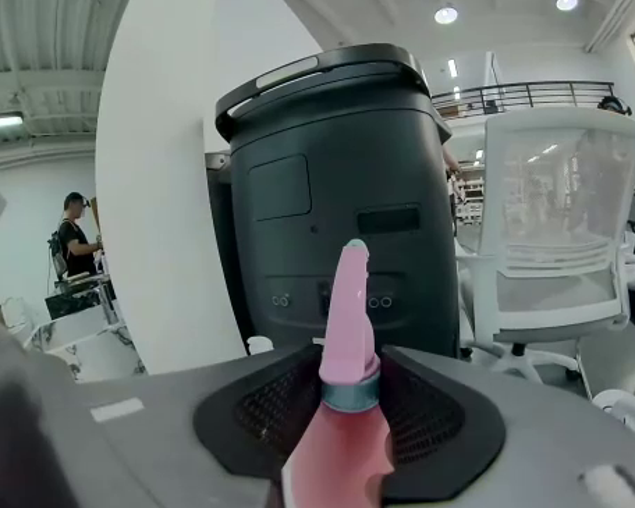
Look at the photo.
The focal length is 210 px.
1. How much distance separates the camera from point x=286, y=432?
I'd say 7.5 centimetres.
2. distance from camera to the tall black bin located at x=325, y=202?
The camera is 40.0 centimetres from the tall black bin located at x=325, y=202.
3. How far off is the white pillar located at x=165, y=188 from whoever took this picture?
The camera is 39.5 centimetres from the white pillar located at x=165, y=188.
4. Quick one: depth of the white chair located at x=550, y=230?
Estimated at 30.0 centimetres.
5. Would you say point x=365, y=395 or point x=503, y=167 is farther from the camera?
Point x=503, y=167, it's more distant.
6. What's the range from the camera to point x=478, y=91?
Somewhere near 328.4 centimetres.
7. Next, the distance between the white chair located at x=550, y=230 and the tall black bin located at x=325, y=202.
Best guess: 52.2 centimetres.
